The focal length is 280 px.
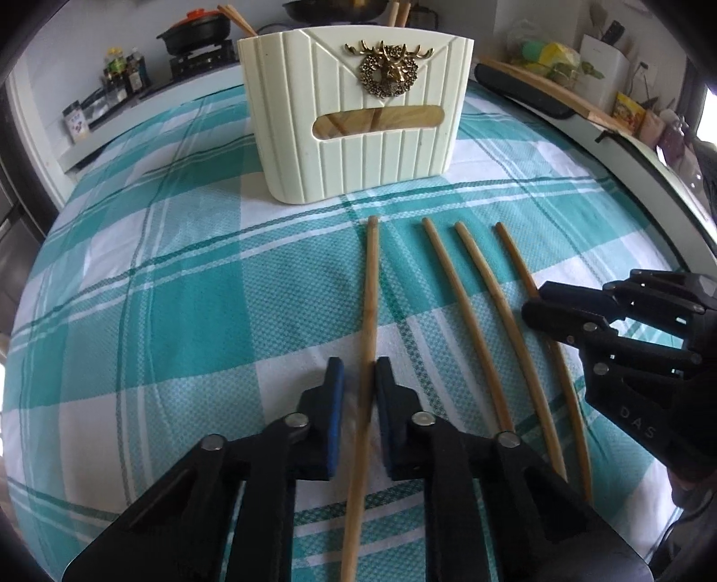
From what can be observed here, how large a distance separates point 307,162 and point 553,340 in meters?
0.185

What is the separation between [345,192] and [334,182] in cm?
1.4

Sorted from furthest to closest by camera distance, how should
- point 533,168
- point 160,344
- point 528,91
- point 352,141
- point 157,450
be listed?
point 528,91
point 533,168
point 352,141
point 160,344
point 157,450

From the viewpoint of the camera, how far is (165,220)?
187 millimetres

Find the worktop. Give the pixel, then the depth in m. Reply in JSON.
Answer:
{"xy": [179, 287], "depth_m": 0.151}

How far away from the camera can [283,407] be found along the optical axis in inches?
4.51

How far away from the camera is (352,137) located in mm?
157

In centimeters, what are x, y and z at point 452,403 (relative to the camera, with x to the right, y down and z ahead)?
(4.4, 4.9, 11.5)

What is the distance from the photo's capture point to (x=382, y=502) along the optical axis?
0.091 m

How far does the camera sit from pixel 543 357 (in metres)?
0.125

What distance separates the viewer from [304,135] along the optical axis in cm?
14.4

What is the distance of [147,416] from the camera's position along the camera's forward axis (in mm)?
106

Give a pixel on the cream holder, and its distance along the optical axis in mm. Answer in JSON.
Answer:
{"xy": [359, 112], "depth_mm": 144}

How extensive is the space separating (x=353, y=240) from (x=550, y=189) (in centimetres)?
21.8

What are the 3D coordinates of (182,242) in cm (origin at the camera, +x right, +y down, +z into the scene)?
(-12.8, -3.9, 17.2)

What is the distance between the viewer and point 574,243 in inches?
6.89

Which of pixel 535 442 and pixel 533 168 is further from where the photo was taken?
pixel 533 168

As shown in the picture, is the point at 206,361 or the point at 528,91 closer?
the point at 206,361

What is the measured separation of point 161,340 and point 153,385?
2.7 cm
